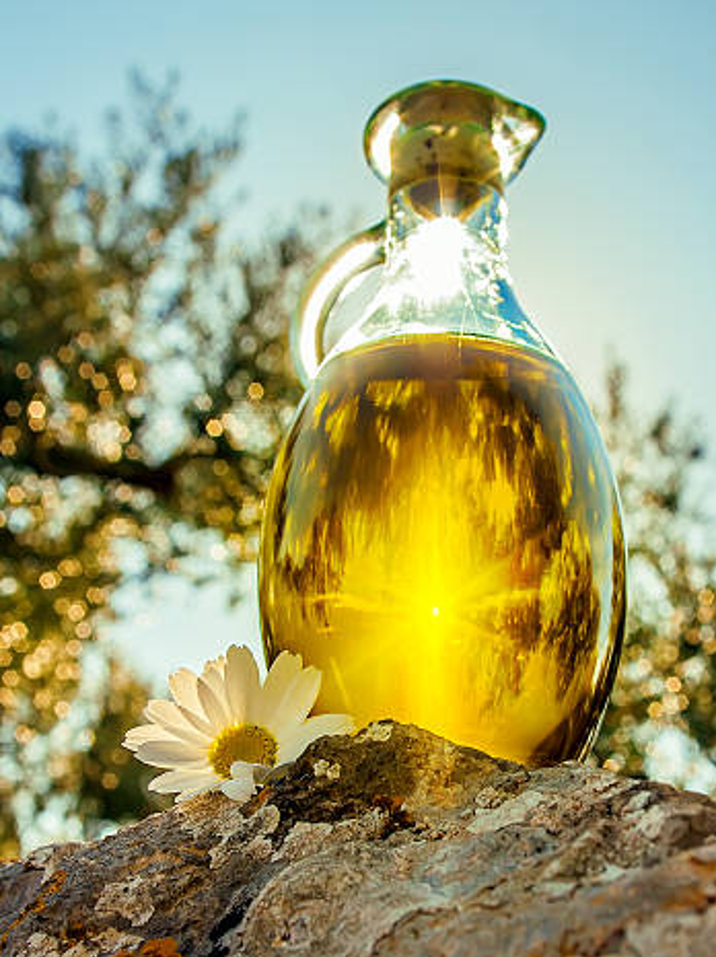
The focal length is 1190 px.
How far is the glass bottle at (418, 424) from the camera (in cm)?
27.4
